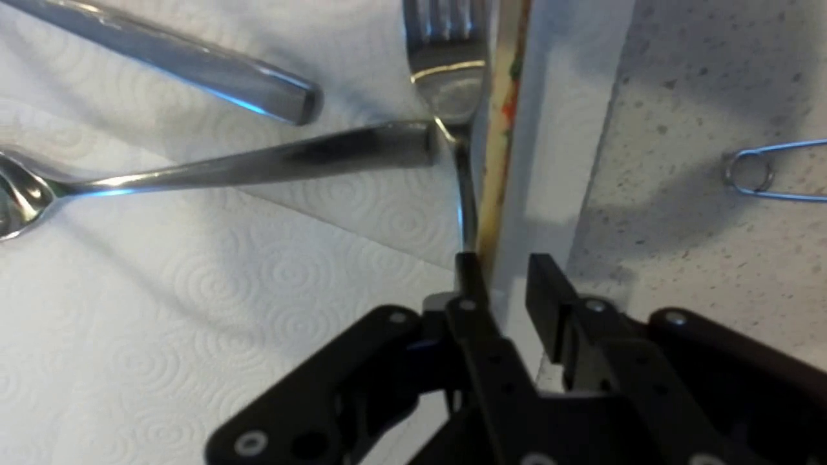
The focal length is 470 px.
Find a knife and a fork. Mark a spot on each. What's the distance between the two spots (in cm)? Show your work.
Knife: at (194, 68), depth ≈ 15.2 cm
Fork: at (449, 96), depth ≈ 16.1 cm
Gap in the image plane ≈ 8.3 cm
Depth gap = 16.1 - 15.2 = 0.9 cm
Straight-line distance = √(gap in the image plane² + depth gap²) = √(8.3² + 0.9²) = 8.3 cm
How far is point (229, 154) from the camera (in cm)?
16.9
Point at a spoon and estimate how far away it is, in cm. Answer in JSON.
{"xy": [259, 164], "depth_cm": 17.0}
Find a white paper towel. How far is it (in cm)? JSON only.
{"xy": [271, 310], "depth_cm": 20.2}
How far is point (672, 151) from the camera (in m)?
0.180
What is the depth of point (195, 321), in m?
0.199
